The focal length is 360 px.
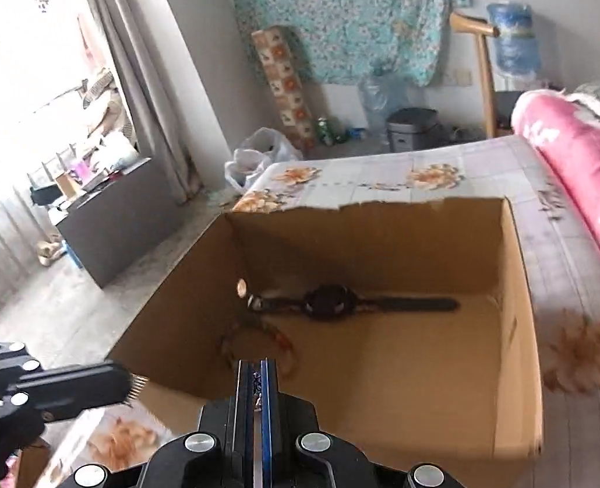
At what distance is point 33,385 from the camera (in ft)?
0.329

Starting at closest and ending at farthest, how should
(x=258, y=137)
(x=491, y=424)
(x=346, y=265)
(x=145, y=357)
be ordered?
(x=491, y=424) < (x=145, y=357) < (x=346, y=265) < (x=258, y=137)

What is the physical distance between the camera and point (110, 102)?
68.04 inches

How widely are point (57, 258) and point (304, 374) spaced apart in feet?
7.694

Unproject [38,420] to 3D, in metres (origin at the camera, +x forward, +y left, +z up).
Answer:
(0.096, 0.098, -0.064)

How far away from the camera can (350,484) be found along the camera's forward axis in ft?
0.199

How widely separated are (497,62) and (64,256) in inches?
110.57

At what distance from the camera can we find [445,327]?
12.06 inches

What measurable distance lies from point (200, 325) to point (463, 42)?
6.481ft

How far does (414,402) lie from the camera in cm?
25.5

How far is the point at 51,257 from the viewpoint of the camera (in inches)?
78.00

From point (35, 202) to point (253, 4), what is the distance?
172.5cm

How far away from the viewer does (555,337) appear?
251 mm

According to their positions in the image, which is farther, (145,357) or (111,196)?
(111,196)

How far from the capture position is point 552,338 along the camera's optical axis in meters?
0.252

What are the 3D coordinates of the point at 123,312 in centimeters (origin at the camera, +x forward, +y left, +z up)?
(129.8, 70.7, -26.4)

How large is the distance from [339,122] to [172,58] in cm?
104.6

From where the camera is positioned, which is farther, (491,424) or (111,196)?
(111,196)

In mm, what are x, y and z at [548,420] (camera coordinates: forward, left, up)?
(198, -193, -123)

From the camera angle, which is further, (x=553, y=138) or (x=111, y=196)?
(x=111, y=196)

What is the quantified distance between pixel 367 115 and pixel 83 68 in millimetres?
1955

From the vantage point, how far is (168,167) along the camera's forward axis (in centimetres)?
185.4

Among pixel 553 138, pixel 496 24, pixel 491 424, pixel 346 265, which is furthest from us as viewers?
pixel 496 24
